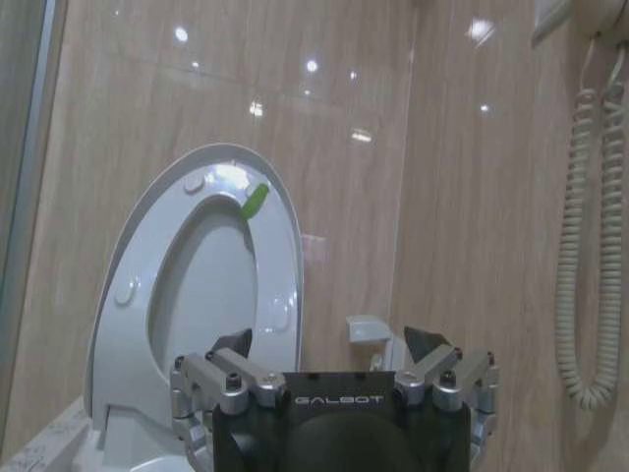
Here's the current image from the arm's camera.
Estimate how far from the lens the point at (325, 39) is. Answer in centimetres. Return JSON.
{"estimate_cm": 101.2}

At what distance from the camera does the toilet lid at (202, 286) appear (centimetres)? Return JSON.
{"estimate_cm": 67.8}

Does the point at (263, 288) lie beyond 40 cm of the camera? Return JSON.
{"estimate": true}

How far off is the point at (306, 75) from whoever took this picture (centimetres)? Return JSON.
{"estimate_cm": 99.4}

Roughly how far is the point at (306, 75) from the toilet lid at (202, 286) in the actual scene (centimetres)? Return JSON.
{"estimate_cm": 59.7}

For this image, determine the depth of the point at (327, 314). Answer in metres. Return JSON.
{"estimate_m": 0.904}

